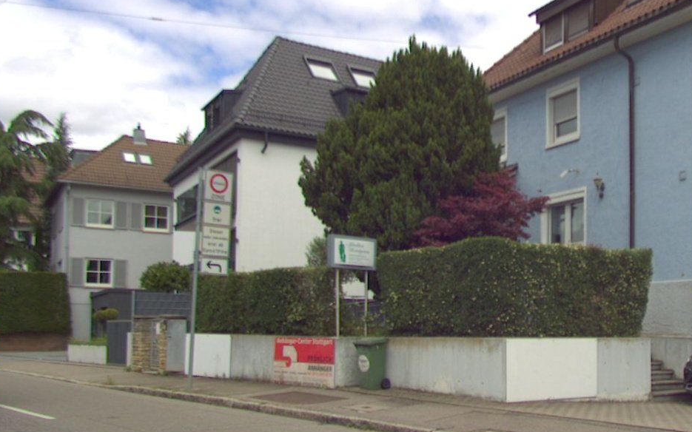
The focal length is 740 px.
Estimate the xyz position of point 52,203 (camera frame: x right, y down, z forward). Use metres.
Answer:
(-16.66, -0.57, 46.85)

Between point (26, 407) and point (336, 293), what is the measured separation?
559 cm

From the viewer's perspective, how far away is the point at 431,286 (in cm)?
1296

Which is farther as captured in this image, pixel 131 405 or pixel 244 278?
pixel 244 278

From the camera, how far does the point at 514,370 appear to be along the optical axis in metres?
11.4

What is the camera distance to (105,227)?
40.3m

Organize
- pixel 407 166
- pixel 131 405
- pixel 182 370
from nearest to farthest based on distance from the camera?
pixel 131 405
pixel 407 166
pixel 182 370

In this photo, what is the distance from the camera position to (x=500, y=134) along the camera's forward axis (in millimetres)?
16825

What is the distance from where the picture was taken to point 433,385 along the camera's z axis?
475 inches

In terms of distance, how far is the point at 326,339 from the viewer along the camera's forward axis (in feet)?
45.7

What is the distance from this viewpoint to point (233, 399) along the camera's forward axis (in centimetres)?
1204

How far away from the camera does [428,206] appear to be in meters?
14.8

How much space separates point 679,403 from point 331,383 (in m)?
5.96

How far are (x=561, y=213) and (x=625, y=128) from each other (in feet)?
10.2

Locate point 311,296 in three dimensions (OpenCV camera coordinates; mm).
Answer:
(-635, 1535, 14755)

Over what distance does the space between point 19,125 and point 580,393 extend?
3791cm

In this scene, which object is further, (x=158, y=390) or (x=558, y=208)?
(x=558, y=208)

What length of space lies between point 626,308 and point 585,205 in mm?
4712

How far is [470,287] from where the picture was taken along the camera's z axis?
12180 mm

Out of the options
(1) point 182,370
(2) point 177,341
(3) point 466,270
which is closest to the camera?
(3) point 466,270

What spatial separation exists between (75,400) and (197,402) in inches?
72.9

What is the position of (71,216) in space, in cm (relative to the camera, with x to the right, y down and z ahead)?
(-1328, 15, 3967)

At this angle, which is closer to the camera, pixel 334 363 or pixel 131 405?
pixel 131 405
